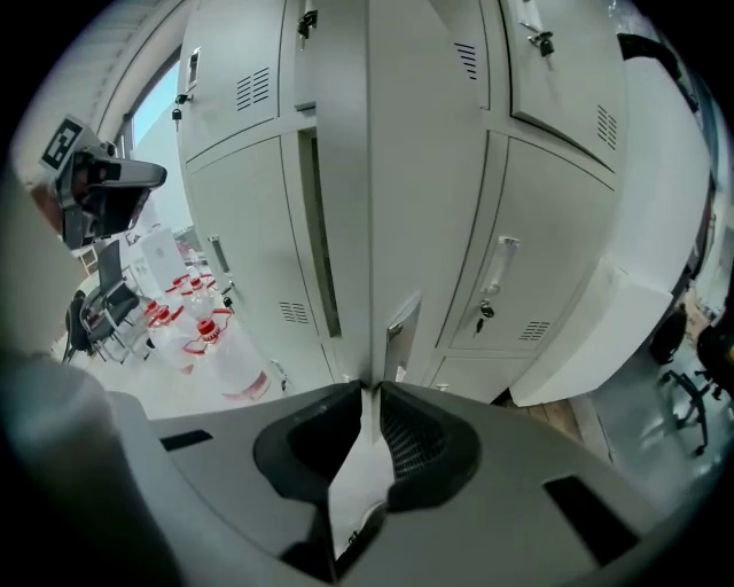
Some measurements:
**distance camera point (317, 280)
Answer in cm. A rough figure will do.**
about 32 centimetres

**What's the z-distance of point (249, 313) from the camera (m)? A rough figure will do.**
about 0.42 metres

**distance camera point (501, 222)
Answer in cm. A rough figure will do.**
about 21 centimetres

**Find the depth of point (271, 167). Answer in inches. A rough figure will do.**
about 9 inches

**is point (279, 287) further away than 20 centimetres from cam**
yes

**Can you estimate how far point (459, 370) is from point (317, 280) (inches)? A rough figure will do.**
about 17 inches

